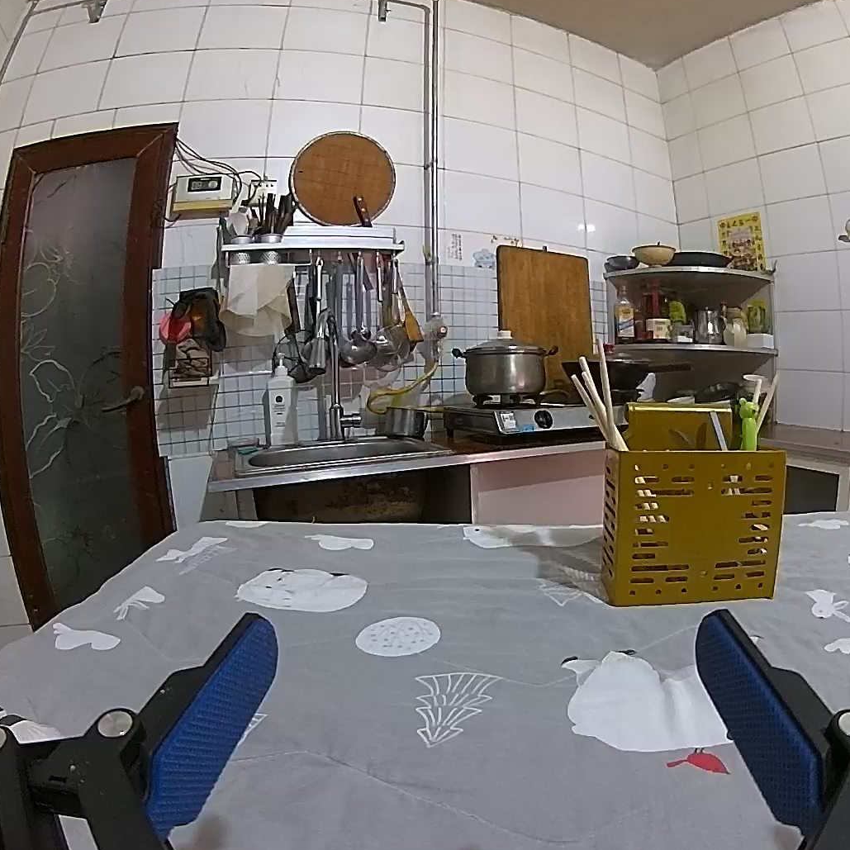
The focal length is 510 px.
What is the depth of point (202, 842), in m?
0.152
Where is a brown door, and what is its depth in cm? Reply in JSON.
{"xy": [70, 363], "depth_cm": 119.4}
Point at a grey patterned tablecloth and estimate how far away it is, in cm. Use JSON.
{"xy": [450, 742], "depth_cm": 24.2}
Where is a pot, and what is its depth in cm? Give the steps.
Position in the image: (504, 371)
Opposite edges: (465, 377), (545, 362)
Apparent size = sqrt((545 - 465)^2 + (377 - 362)^2) = 81 px
Real size: about 24.5 cm
Depth = focal length * real size / apparent size = 510 * 24.5 / 81 = 154.3 cm
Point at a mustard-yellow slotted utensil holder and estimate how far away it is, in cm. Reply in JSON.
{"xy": [694, 528], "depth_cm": 39.0}
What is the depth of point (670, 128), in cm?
211.8
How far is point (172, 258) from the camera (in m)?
1.288
